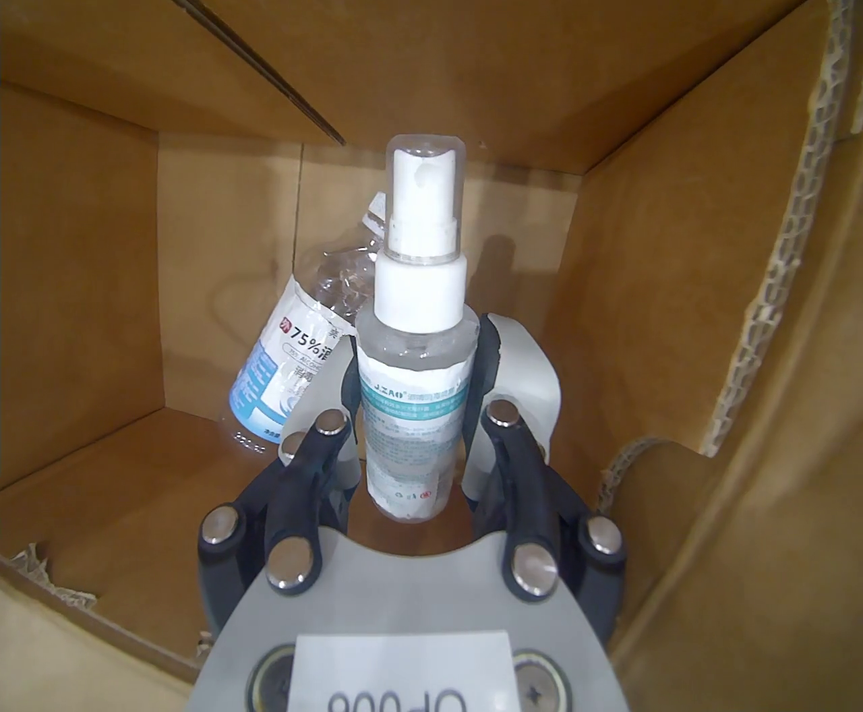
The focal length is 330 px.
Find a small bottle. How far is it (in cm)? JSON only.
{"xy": [418, 332], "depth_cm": 9.1}
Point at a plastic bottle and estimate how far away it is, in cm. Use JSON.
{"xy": [315, 310], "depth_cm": 16.8}
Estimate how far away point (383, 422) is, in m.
0.106
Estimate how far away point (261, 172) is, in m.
0.212
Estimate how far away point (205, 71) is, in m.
0.121
